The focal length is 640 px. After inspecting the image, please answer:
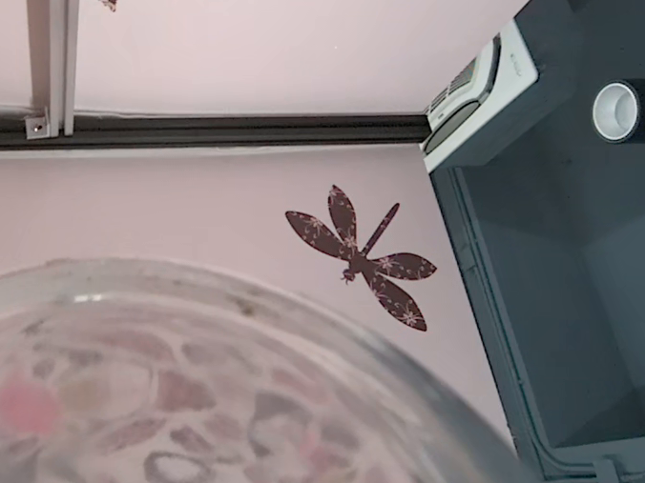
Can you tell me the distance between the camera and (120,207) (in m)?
0.814

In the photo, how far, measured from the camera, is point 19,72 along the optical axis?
2.302ft

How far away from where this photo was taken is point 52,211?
77.5 centimetres

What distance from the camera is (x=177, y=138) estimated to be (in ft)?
2.825

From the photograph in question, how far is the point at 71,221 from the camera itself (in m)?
0.779

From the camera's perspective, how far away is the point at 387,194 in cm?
97.9

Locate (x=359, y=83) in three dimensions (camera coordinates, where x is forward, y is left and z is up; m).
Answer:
(0.894, -0.041, 0.199)

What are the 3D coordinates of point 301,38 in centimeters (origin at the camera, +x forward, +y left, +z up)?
(77.0, 2.8, 22.6)

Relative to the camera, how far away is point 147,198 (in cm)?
83.3

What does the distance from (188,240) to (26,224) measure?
0.214 metres

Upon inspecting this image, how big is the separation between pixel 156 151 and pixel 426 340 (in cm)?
41.4

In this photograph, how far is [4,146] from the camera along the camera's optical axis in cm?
76.1

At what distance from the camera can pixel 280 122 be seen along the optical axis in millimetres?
925

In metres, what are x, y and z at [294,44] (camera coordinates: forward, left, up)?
(0.777, 0.036, 0.222)

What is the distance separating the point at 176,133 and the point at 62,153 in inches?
6.34
